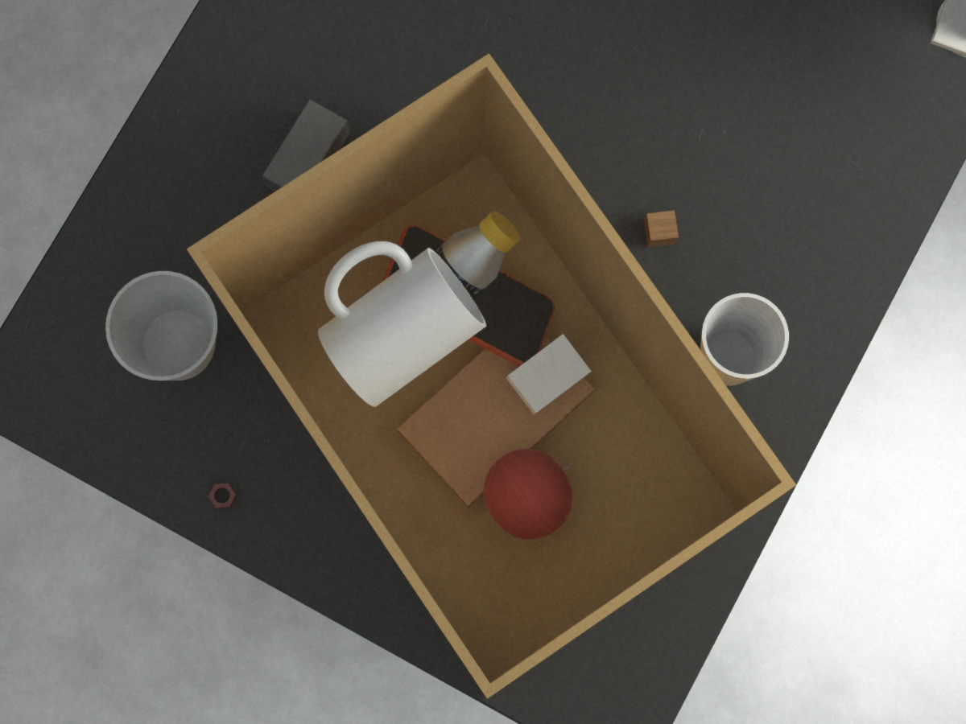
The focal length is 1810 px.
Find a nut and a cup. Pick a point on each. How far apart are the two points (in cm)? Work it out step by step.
Nut: pixel (214, 493), depth ≈ 146.3 cm
Cup: pixel (163, 327), depth ≈ 149.3 cm
Difference across the image ≈ 14.4 cm
Depth difference = 149.3 - 146.3 = 3.0 cm
Total distance = √(difference across the image² + depth difference²) = √(14.4² + 3.0²) = 14.7 cm
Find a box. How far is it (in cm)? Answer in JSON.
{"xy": [306, 145], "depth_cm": 148.9}
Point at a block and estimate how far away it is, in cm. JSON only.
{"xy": [661, 228], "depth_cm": 149.0}
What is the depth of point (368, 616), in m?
1.457
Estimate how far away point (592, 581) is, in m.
1.460
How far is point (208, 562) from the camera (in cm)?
218.7
